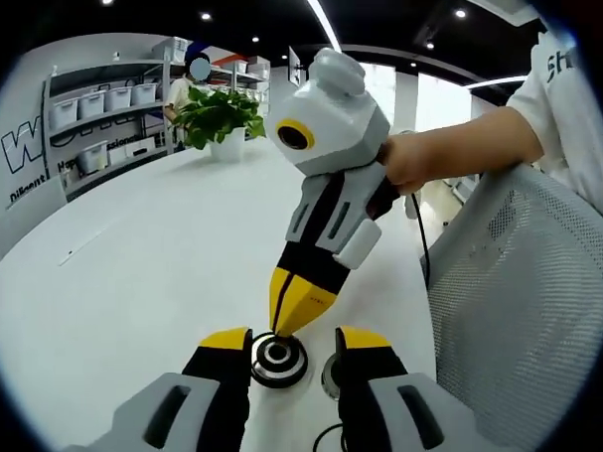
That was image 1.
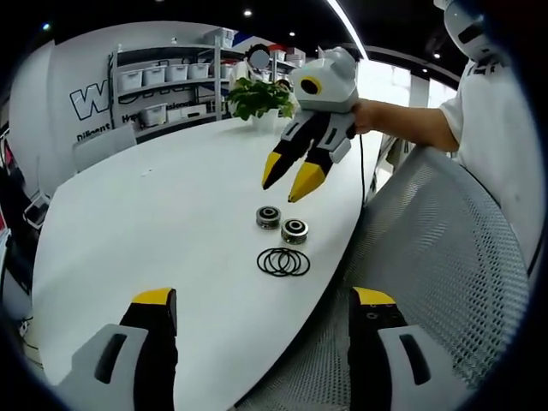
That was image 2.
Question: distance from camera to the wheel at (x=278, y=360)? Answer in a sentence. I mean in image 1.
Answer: The depth at the wheel at (x=278, y=360) is 0.127 metres.

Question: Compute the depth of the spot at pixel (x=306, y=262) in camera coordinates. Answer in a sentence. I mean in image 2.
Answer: From the lens, the spot at pixel (x=306, y=262) is about 0.242 metres away.

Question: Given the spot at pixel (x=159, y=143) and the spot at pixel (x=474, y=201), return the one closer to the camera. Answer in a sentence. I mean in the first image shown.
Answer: From the camera's viewpoint, the closer of the spot at pixel (x=159, y=143) and the spot at pixel (x=474, y=201) is the spot at pixel (x=474, y=201).

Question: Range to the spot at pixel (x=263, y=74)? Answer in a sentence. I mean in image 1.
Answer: The range from the camera to the spot at pixel (x=263, y=74) is 3.425 metres.

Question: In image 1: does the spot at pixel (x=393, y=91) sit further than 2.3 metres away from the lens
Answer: Yes.

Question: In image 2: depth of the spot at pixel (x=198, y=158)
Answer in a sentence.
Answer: The estimated depth of the spot at pixel (x=198, y=158) from the camera is 0.567 metres.

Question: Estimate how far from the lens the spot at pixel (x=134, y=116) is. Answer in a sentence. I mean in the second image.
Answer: From where the picture was taken, the spot at pixel (x=134, y=116) is about 1.743 metres away.

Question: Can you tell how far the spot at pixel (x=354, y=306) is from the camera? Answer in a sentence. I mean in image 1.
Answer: The estimated depth of the spot at pixel (x=354, y=306) from the camera is 0.195 metres.

